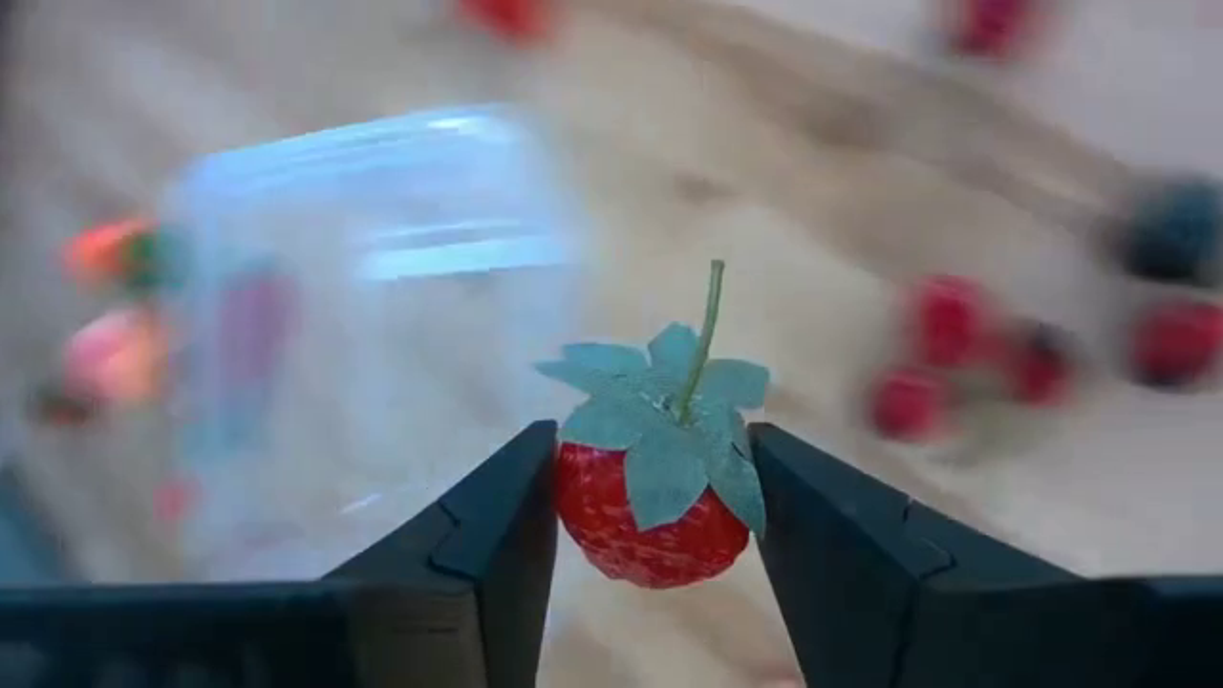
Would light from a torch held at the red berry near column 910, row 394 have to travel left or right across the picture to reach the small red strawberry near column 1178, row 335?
right
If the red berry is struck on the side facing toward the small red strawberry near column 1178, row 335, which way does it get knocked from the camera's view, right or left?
left
